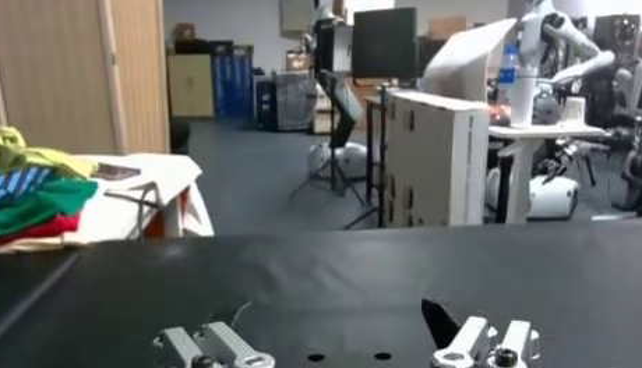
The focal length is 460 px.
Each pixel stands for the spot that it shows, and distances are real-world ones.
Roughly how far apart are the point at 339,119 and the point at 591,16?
4322mm

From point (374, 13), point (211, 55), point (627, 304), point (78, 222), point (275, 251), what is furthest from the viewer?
point (211, 55)

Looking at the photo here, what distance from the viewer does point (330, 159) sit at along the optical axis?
11.900 ft

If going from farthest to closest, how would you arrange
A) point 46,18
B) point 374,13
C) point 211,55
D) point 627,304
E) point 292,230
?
point 211,55 → point 292,230 → point 374,13 → point 46,18 → point 627,304

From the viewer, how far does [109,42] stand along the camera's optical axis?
1.904 meters

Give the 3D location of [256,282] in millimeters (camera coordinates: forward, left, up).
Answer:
(509, 72, -110)

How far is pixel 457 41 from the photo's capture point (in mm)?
2842

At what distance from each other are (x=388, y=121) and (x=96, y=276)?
159.2 centimetres

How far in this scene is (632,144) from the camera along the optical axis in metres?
1.652

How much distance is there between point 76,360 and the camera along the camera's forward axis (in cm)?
38.0

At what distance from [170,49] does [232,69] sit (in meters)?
0.981

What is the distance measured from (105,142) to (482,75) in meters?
1.856

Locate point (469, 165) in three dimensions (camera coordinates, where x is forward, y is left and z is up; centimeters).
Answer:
(138.1, -44.7, 5.6)

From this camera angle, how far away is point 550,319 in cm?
43.2

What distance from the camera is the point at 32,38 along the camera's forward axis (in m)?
1.894

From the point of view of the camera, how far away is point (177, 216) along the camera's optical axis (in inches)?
45.57

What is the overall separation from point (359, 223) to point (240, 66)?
5008 millimetres

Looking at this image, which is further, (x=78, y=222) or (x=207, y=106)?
(x=207, y=106)

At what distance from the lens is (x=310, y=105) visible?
6095 millimetres

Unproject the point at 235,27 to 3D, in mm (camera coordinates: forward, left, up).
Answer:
(6922, 1279, 2330)

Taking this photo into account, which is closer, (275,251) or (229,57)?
(275,251)

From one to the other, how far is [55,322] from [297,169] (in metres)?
3.840

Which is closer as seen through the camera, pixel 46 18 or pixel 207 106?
pixel 46 18
